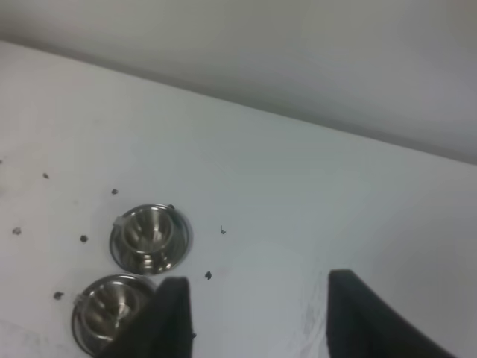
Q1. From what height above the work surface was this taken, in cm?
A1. 51.7 cm

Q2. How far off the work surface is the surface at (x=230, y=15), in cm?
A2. 11.6 cm

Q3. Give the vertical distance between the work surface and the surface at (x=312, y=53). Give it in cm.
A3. 8.9 cm

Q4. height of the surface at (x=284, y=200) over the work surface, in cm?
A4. 0.0 cm

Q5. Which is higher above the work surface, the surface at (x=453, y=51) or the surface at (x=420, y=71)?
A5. the surface at (x=453, y=51)

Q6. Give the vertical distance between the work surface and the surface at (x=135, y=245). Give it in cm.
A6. 3.0 cm

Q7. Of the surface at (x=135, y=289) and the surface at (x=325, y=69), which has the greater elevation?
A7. the surface at (x=325, y=69)

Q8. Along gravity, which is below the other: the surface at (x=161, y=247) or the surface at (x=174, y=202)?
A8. the surface at (x=174, y=202)

